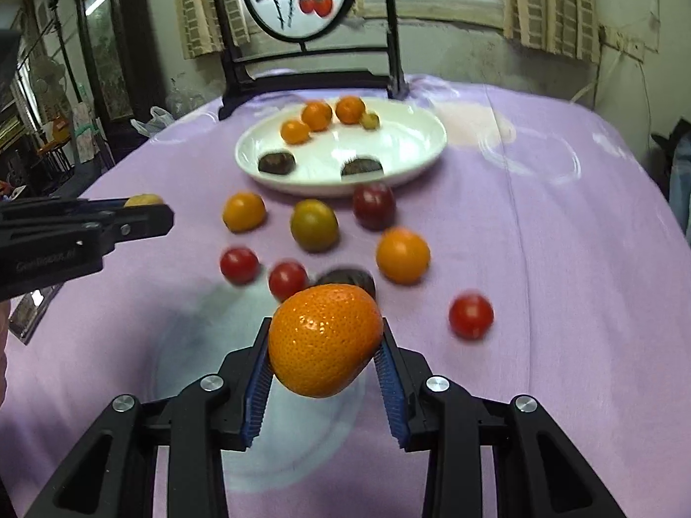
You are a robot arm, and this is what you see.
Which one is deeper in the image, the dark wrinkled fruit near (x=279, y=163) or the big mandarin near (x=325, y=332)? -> The dark wrinkled fruit is farther.
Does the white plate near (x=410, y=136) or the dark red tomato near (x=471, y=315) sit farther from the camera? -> The white plate.
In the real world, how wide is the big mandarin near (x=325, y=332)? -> Best guess: 4.1 cm.
